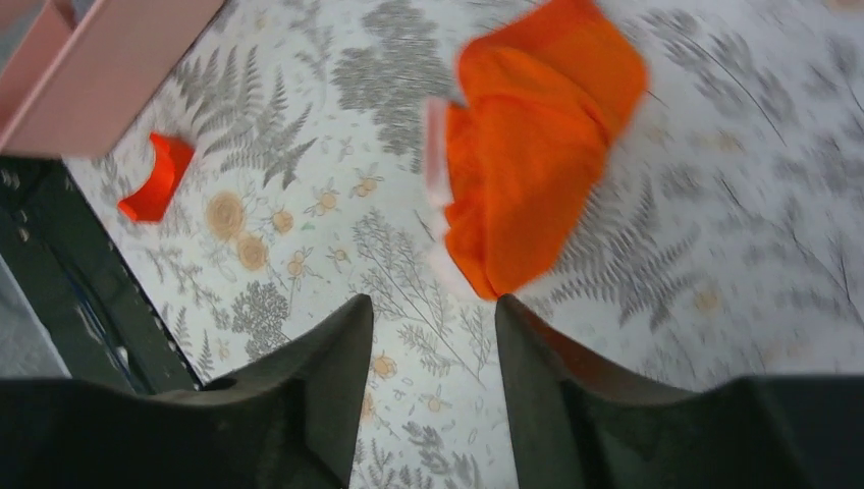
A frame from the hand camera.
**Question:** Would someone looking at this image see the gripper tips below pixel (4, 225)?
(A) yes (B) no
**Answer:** A

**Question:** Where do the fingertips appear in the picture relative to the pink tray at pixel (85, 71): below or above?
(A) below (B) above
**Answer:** A

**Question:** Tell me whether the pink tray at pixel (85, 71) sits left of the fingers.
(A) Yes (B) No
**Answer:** A

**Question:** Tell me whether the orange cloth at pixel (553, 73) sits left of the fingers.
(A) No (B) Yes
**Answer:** A

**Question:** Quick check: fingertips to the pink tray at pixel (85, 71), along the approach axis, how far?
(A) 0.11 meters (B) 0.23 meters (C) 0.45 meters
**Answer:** B

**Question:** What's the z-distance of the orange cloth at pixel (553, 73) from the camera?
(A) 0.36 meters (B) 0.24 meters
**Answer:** B

